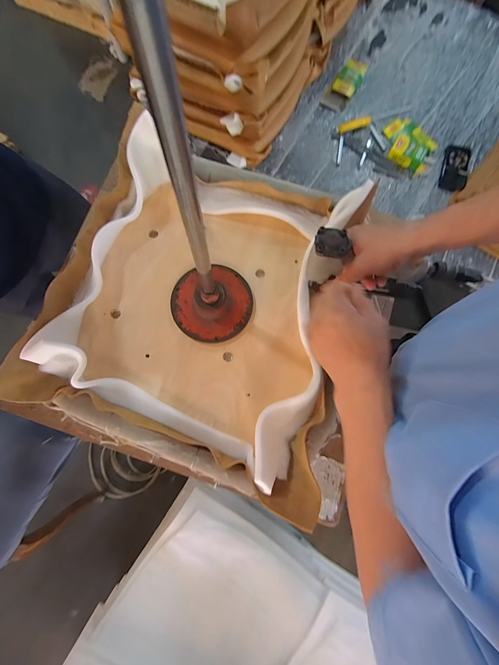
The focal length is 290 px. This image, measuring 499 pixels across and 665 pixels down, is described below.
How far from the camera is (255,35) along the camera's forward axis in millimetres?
715

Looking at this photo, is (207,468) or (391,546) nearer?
(391,546)

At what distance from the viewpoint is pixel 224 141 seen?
970 mm

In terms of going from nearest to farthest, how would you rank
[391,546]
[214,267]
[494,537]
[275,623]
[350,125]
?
[494,537], [391,546], [214,267], [275,623], [350,125]

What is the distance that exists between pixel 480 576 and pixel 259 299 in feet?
1.43

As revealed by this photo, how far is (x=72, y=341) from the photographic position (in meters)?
0.47

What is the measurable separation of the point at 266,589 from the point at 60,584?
113.2cm

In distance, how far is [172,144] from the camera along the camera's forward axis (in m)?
0.19

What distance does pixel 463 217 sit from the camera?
33.4 cm

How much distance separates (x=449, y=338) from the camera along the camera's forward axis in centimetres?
28.4

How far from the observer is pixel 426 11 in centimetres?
115.6

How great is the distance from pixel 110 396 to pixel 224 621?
3.152ft

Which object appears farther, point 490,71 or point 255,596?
point 490,71

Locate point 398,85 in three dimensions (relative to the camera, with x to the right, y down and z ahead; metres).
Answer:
(0.531, -0.880, 1.066)

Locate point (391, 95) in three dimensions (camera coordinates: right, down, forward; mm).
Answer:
(502, -843, 1060)

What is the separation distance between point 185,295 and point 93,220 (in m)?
0.21

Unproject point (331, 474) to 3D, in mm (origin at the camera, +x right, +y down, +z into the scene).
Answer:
(149, 259, 522)

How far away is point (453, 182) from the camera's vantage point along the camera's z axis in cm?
98.6

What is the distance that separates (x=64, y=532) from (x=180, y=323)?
68.25 inches

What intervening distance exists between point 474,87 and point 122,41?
1.21 metres

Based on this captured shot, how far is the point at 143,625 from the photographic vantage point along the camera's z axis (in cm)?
90.7

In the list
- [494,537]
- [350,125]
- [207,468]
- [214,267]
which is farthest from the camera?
[350,125]

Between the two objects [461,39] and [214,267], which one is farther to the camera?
[461,39]
